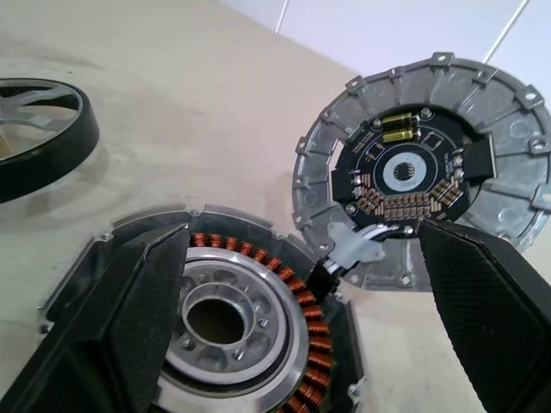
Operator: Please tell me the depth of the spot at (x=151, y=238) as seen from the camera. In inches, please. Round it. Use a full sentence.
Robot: The camera is separated from the spot at (x=151, y=238) by 3 inches.
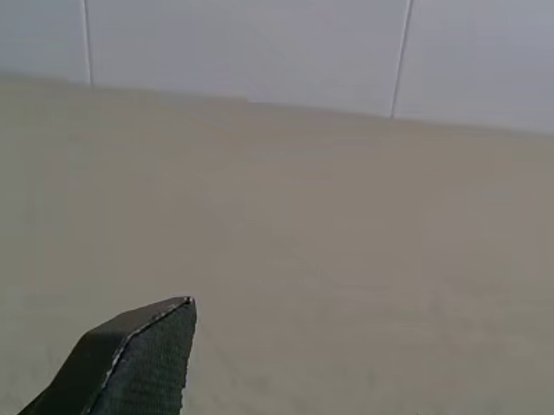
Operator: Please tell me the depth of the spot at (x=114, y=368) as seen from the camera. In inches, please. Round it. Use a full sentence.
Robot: The camera is separated from the spot at (x=114, y=368) by 3 inches.
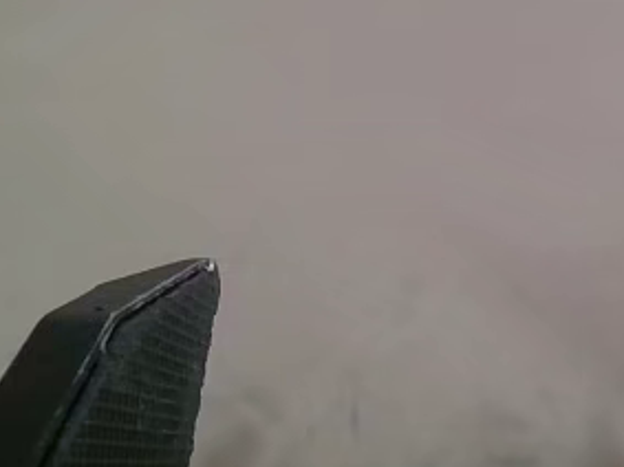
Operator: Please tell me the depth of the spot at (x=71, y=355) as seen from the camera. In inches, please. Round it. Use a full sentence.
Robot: The camera is separated from the spot at (x=71, y=355) by 3 inches.
